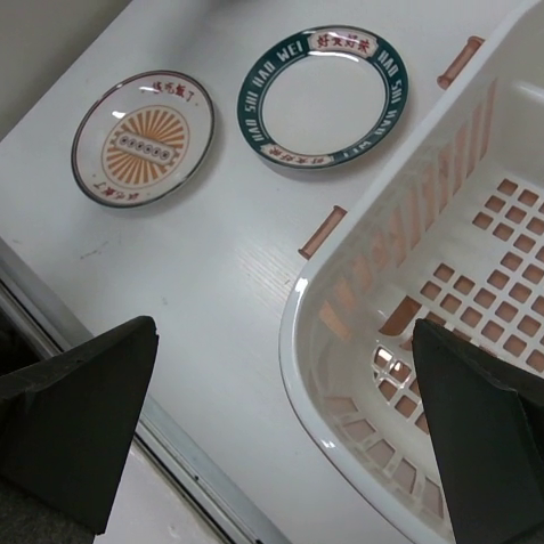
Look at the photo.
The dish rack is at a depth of 431 millimetres.
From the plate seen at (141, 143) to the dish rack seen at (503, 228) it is 442 millimetres.
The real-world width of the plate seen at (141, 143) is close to 197 millimetres.
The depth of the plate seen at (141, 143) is 574 millimetres.
